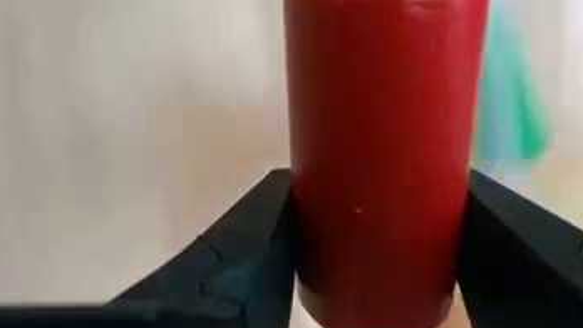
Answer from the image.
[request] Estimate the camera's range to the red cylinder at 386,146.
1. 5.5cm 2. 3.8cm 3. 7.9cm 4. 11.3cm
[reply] 3
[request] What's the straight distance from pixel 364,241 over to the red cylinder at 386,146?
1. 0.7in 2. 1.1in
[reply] 1
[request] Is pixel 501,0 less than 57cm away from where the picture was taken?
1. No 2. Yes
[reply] 2
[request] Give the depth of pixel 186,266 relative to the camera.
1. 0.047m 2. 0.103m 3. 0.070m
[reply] 3
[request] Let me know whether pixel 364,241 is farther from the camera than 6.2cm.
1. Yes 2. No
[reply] 1
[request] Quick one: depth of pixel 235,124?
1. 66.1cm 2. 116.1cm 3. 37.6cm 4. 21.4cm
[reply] 4
